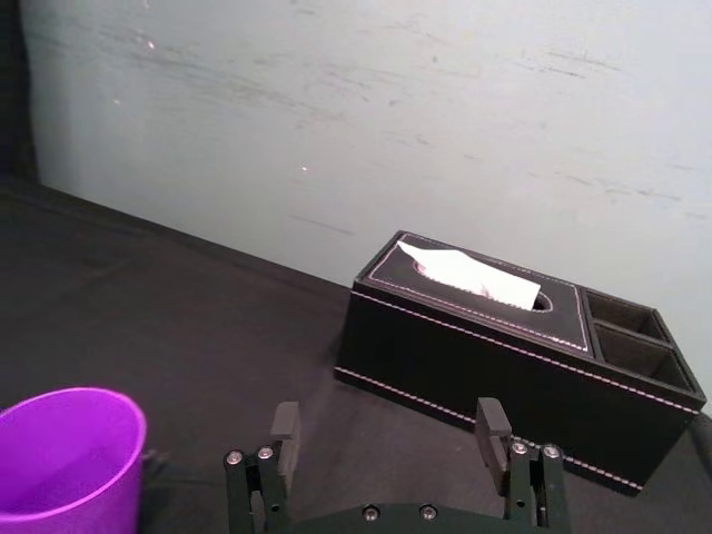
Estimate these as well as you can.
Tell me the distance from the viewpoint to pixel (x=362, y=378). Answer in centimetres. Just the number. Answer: 35.7
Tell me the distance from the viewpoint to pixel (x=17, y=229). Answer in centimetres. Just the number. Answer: 48.2
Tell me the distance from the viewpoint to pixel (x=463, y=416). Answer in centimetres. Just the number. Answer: 33.8
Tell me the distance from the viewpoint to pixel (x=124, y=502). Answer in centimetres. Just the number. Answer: 18.3
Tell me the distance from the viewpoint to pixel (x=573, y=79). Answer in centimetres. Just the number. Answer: 57.5
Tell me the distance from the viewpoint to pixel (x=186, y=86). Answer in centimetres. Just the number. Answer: 76.5
